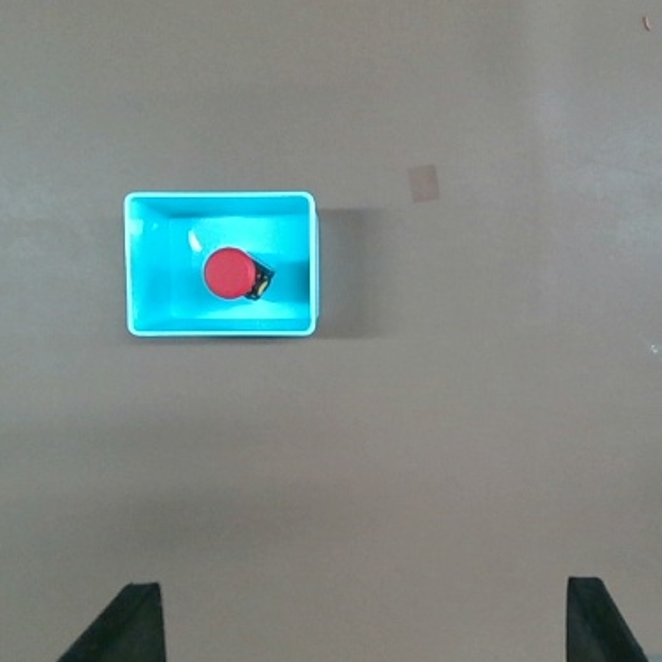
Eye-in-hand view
Operator question: how far should I jog the arm left/right and up/down to center on the red button?
Centering the claw on the red button means moving it 126 mm left and 80 mm up.

Moving forward 600 mm along where it's aimed, does the hand stay short of the red button? True or false?
False

